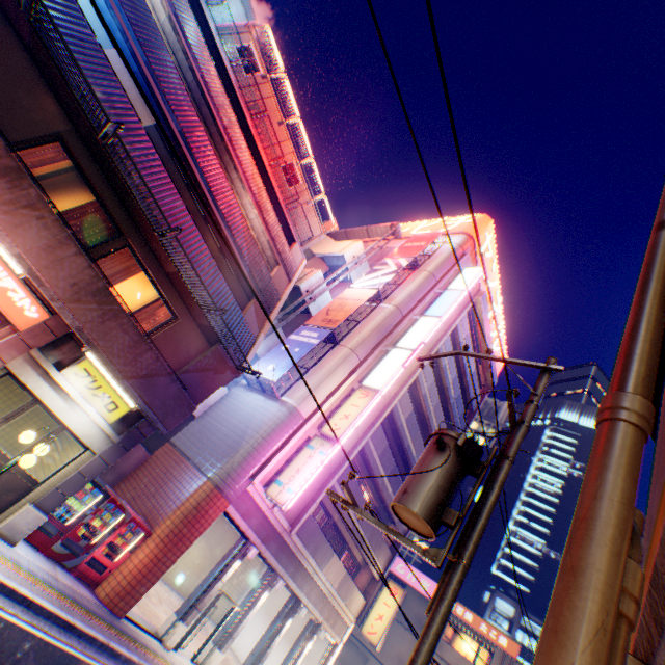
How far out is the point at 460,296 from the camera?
72.8 ft

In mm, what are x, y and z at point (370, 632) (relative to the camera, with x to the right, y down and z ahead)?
(2238, 17693, 19625)

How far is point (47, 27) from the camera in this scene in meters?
6.93

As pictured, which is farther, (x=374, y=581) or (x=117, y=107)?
(x=374, y=581)

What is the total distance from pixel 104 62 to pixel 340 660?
39247mm

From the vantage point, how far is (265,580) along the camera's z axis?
51.0ft

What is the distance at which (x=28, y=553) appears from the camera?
29.8 ft

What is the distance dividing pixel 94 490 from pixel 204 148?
1257 cm

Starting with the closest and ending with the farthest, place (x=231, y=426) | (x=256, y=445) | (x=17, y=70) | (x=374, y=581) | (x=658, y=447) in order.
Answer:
(x=658, y=447), (x=17, y=70), (x=256, y=445), (x=231, y=426), (x=374, y=581)

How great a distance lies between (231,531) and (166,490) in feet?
37.2

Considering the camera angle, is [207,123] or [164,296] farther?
[207,123]

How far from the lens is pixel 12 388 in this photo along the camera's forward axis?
35.0 feet

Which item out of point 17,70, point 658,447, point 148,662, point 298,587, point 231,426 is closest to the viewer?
point 658,447

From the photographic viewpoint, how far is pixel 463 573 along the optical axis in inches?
173

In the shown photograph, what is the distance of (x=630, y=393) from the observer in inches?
69.3

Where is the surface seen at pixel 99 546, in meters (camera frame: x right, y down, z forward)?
(-7.49, 6.86, 10.68)

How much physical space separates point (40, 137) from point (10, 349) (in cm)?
549

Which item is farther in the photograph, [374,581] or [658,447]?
[374,581]

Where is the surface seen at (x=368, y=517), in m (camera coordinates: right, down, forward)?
(0.59, 3.04, 5.45)

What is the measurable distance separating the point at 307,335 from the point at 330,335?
4.41 feet

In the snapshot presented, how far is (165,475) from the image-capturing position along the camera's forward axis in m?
14.2

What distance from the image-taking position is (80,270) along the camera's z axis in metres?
8.34

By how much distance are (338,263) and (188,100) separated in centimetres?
1451
